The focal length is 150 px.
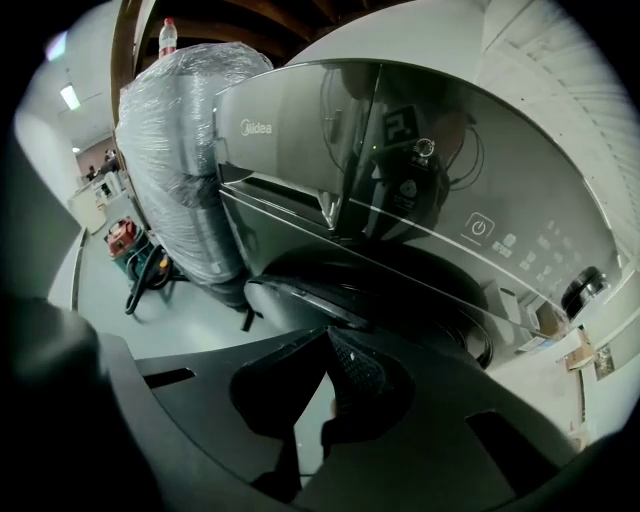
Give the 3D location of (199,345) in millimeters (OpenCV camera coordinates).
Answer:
(-634, 462, 566)

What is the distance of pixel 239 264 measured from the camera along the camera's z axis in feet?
1.94

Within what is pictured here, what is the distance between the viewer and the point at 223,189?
0.18 metres

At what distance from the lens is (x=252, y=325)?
0.68 meters

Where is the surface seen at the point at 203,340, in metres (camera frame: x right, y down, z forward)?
(-0.618, 0.440, 0.587)

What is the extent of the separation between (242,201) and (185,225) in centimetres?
39.6

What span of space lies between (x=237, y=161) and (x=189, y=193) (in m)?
0.35

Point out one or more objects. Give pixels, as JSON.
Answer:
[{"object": "door", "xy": [299, 297]}, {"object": "glossy control panel", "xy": [470, 231]}]

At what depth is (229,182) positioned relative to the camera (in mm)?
175

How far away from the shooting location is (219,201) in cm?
41.0

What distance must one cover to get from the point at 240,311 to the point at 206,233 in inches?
18.86

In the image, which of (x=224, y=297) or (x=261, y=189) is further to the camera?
(x=224, y=297)

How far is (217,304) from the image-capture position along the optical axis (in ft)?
2.36

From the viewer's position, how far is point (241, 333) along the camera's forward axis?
651mm

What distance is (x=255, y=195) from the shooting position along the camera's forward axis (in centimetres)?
16.7

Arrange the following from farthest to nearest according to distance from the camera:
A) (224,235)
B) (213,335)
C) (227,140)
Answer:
(213,335) → (224,235) → (227,140)

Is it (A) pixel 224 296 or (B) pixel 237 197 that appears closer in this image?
(B) pixel 237 197

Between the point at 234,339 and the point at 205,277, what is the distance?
33.7 cm
